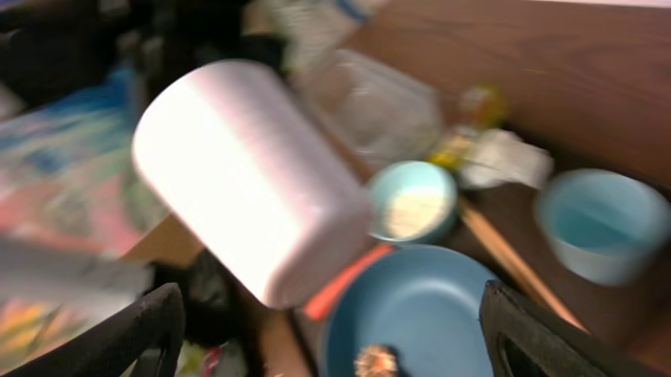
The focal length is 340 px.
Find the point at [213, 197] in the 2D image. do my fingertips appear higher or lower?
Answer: In the 2D image, the fingertips appear lower than the point at [213, 197].
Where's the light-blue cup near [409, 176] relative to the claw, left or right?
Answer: I'd say right.
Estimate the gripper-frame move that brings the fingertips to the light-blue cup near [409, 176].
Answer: Move the gripper 4.1 in right, 4.4 in down and 14.4 in forward.
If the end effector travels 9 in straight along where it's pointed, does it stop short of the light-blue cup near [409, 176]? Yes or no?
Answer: yes
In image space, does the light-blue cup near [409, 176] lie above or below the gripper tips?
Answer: The light-blue cup near [409, 176] appears above the gripper tips in the camera image.
